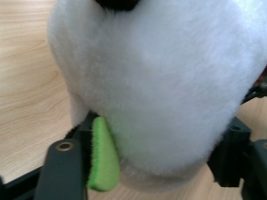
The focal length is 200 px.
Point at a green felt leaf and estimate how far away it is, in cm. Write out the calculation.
Position in the image: (104, 160)
Edges: (102, 191), (107, 124)
Size in the image = sqrt((107 - 102)**2 + (191 - 124)**2) = 67 px
True size ~ 2.7 cm
Depth = focal length * true size / size in the image = 200 * 2.7 / 67 = 8.1 cm
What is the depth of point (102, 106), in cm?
8.2
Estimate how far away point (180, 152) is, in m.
0.080
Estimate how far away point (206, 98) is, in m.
0.072
